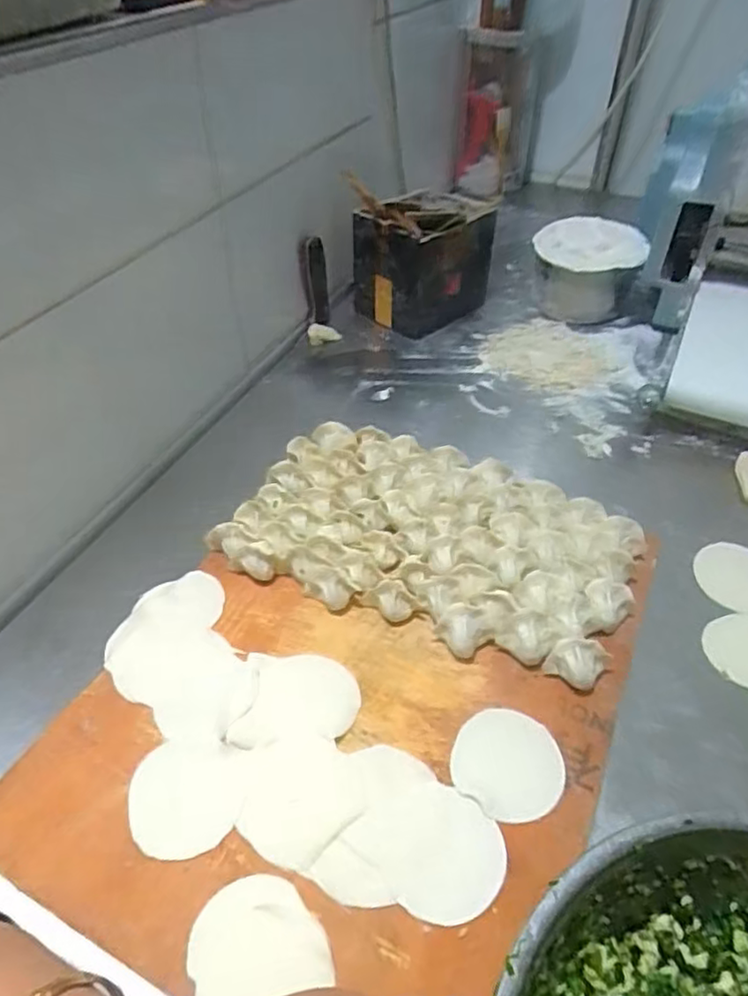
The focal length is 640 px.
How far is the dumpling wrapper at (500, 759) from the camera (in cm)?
44.0
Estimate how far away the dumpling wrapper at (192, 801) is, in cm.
42.3
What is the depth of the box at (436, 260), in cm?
84.7
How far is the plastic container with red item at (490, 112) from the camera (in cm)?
112.9
